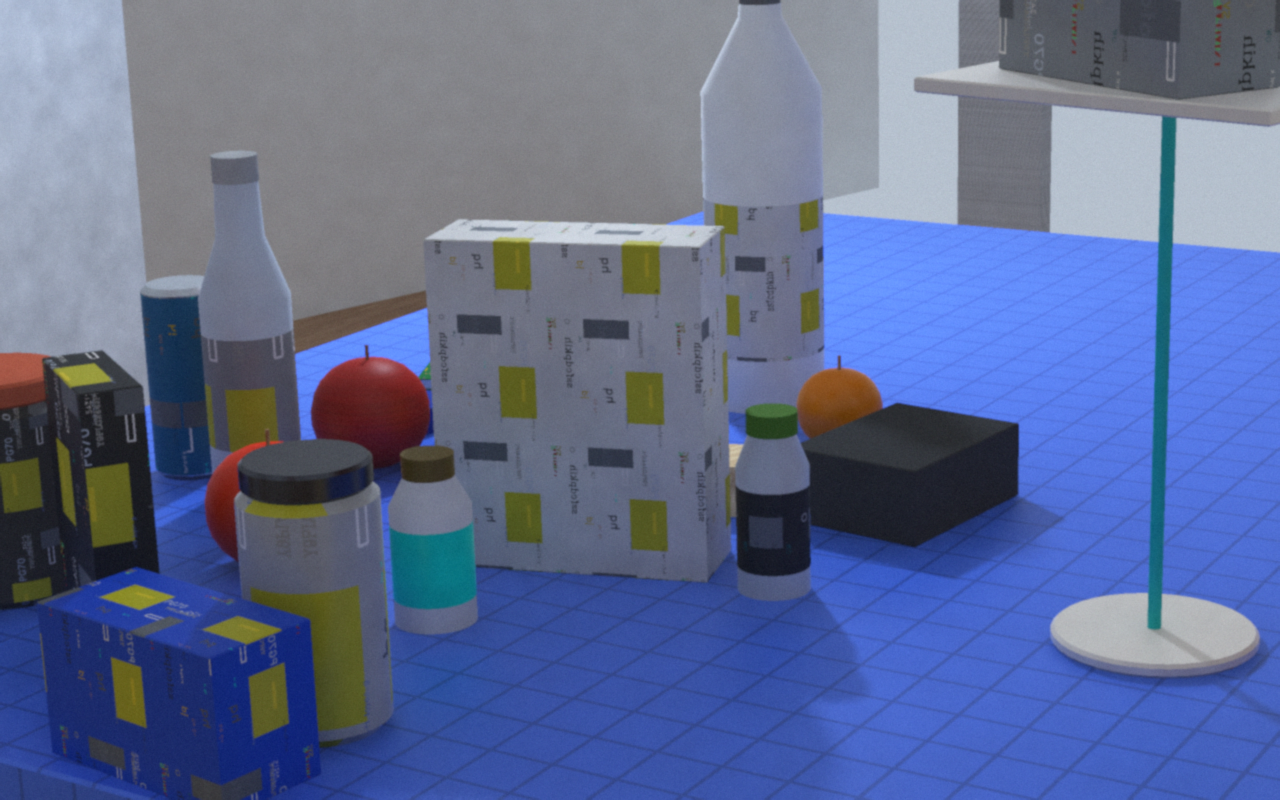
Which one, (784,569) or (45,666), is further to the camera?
(784,569)

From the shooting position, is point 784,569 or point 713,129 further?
point 713,129

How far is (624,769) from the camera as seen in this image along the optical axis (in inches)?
45.33

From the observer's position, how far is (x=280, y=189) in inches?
219.56

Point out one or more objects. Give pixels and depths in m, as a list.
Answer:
- box (910, 472): 1.440 m

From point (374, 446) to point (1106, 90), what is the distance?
0.634 metres

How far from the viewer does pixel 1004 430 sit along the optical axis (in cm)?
151.7

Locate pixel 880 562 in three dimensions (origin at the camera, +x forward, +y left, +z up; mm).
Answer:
(1427, -144, -98)

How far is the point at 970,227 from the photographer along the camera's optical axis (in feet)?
7.808

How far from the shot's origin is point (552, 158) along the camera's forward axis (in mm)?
6159

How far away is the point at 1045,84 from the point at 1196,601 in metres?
0.323

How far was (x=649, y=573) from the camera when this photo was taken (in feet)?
4.623

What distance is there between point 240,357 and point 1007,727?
59.2 centimetres

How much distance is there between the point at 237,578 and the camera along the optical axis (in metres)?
1.434

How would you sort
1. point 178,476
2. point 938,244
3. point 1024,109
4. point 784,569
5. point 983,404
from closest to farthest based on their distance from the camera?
point 784,569
point 178,476
point 983,404
point 938,244
point 1024,109

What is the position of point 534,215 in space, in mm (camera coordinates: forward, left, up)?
(6150, 273, 477)

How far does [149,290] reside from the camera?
1601 millimetres

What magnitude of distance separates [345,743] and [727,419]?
352 millimetres
